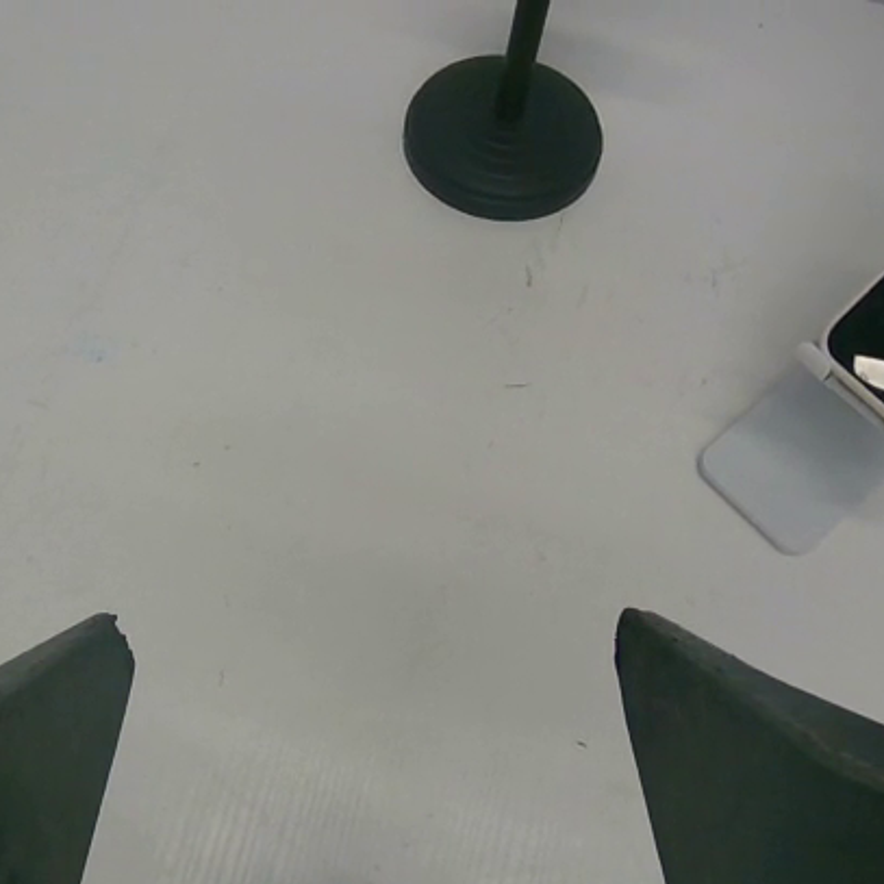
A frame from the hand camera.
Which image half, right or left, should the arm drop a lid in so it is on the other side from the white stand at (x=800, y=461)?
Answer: Left
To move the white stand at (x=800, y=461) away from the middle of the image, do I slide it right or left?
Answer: Right
